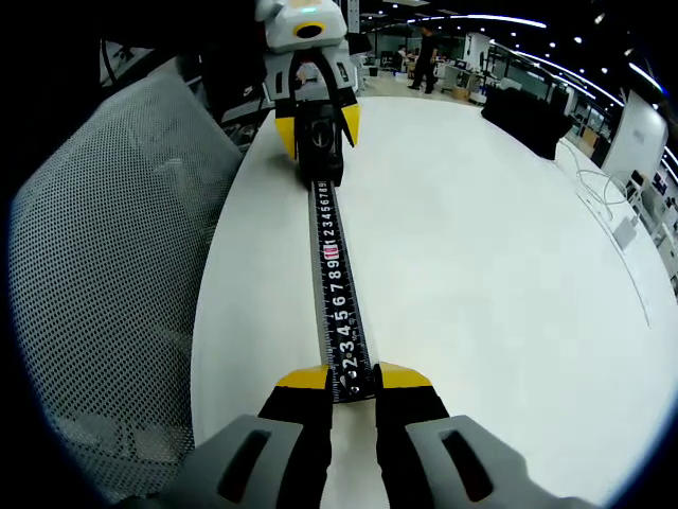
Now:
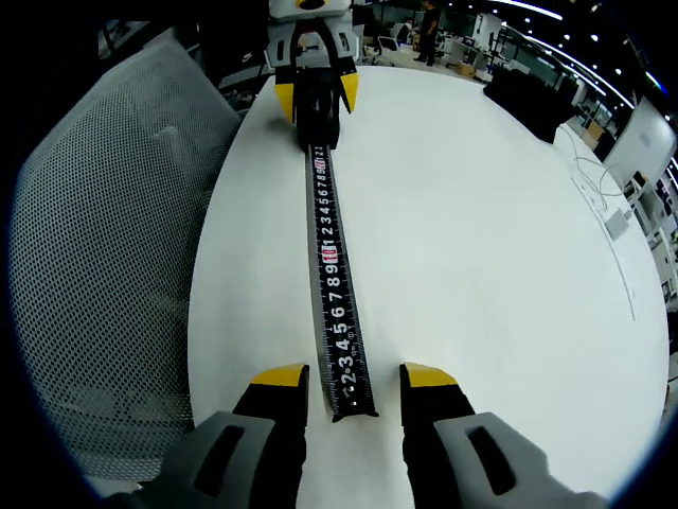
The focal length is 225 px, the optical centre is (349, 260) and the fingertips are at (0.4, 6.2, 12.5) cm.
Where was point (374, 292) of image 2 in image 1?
[381, 323]
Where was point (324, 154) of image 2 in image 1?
[328, 190]
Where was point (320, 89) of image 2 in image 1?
[321, 123]
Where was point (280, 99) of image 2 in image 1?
[281, 133]
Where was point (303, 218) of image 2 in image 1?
[307, 252]
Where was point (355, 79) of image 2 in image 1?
[356, 110]
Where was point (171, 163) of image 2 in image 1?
[172, 197]
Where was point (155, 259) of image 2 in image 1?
[157, 292]
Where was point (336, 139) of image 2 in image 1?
[340, 175]
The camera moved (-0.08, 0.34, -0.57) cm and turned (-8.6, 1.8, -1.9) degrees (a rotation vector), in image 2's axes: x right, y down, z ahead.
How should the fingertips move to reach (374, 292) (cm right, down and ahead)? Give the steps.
Same point in image 1: (381, 323)
Lens distortion: small
With the camera's turn undone = (381, 323) rotated by (8.6, -1.8, 1.9) degrees = (371, 288)
Shift in y = 288 - 292 = -4 px, too small to triangulate
Estimated depth ≈ 15.4 cm
Right of the camera = (x - centre x) * depth / focal length = (374 - 349) * 15.4 / 225 = 1.7 cm
Down from the camera = (y - centre y) * depth / focal length = (292 - 260) * 15.4 / 225 = 2.2 cm
From the fingertips = (right, down, depth) - fingertips = (1.7, 2.2, 15.4) - (0.4, 6.2, 12.5) = (1.3, -4.0, 2.9) cm
Between the fingers? no
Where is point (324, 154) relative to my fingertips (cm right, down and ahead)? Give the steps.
Same point in image 1: (328, 190)
Lens distortion: small
With the camera's turn undone = (328, 190) rotated by (8.6, -1.8, 1.9) degrees = (322, 150)
Shift in y = 150 - 154 = -4 px, too small to triangulate
Estimated depth ≈ 20.9 cm
Right of the camera ≈ -2.5 cm
Down from the camera ≈ -10.8 cm
From the fingertips = (right, down, depth) - fingertips = (-2.5, -10.8, 20.9) - (0.4, 6.2, 12.5) = (-2.9, -17.0, 8.4) cm
Between the fingers? no
